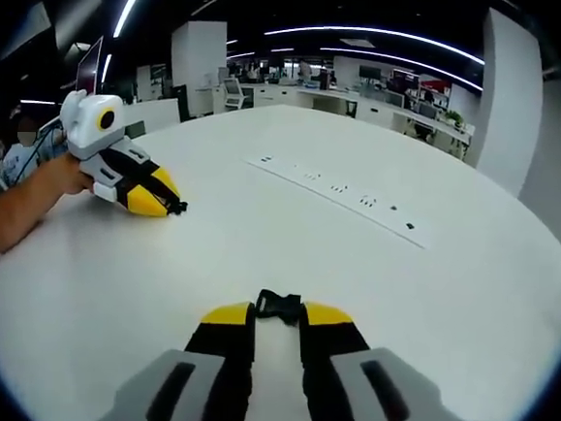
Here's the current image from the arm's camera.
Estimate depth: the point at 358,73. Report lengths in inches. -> 147.2 in
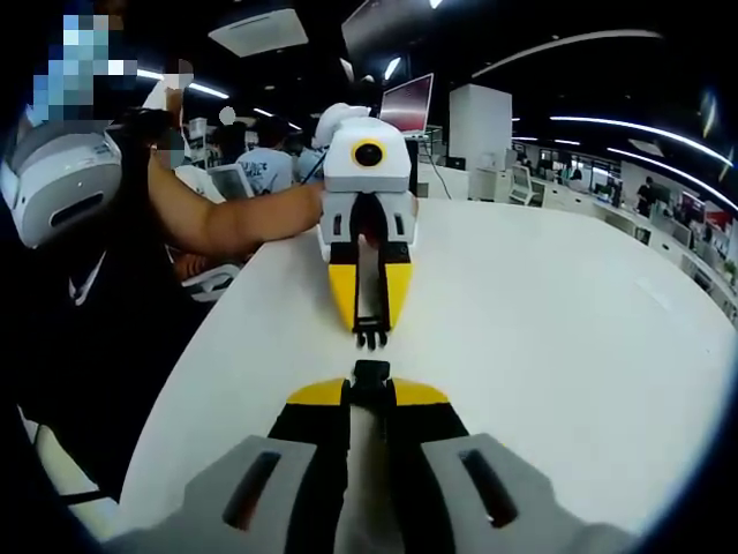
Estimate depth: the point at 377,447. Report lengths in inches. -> 3.8 in
